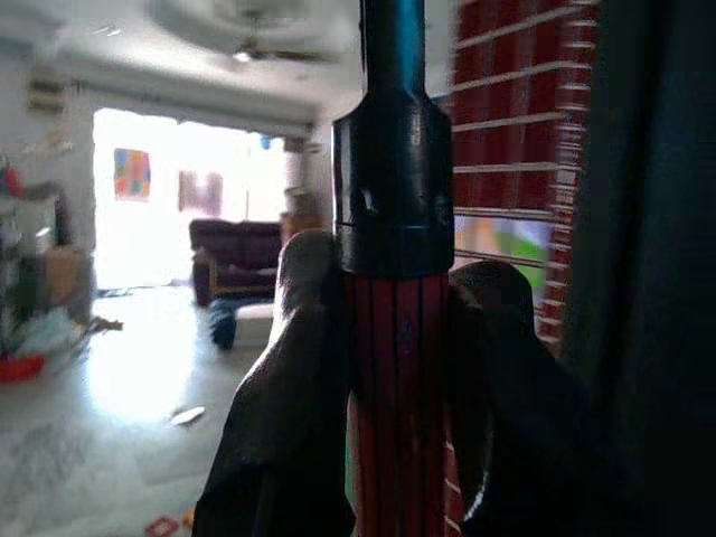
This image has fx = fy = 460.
1. Find the depth of the spot at (367, 416).
89 millimetres.
2. Find the depth of the spot at (312, 340).
68 millimetres.
3. Find the depth of the spot at (366, 191).
74 millimetres.
